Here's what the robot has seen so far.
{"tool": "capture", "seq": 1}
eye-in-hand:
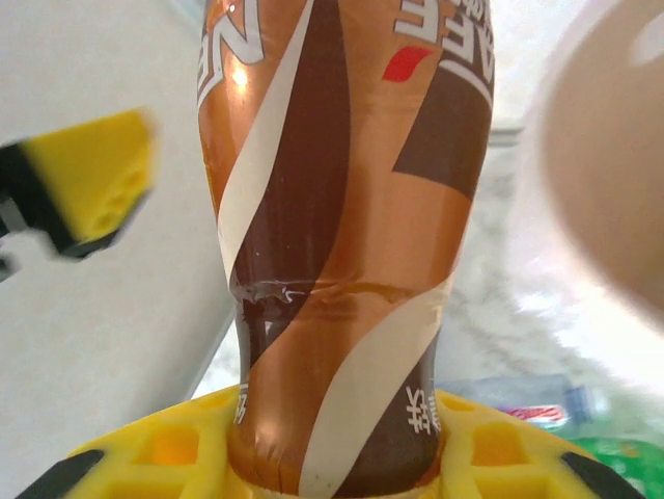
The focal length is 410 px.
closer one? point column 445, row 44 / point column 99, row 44 point column 445, row 44
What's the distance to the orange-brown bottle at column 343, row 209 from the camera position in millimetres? roughly 61 millimetres
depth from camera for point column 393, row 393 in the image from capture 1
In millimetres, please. roughly 65 millimetres
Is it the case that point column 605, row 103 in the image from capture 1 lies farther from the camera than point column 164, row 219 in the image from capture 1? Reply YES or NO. NO
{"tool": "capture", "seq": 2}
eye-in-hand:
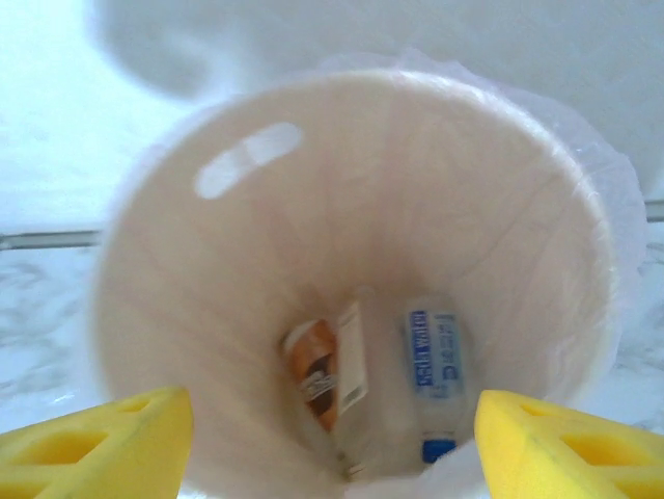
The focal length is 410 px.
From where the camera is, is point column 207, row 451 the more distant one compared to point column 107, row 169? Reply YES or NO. NO
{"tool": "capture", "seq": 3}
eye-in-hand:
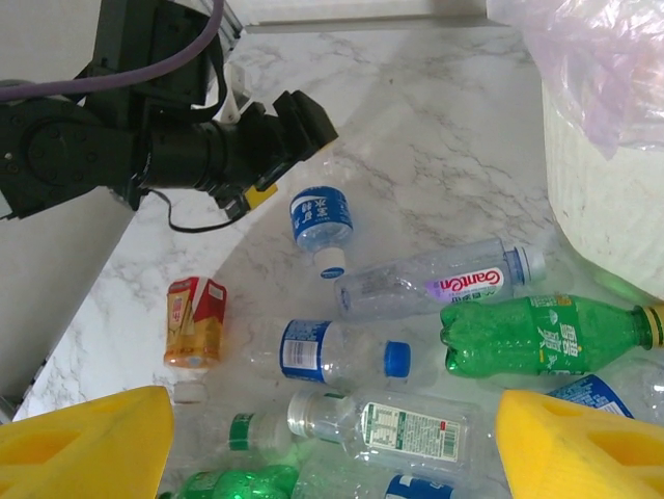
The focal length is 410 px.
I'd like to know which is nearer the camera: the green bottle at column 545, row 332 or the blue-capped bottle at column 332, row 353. the green bottle
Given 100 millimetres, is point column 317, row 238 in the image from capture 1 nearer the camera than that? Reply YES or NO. YES
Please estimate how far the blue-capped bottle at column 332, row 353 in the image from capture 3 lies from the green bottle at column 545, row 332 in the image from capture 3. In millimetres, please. roughly 169 millimetres
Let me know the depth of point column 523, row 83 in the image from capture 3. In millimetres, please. roughly 451 millimetres
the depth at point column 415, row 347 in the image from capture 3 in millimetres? roughly 384 millimetres
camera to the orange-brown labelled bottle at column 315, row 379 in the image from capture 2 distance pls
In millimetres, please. roughly 411 millimetres
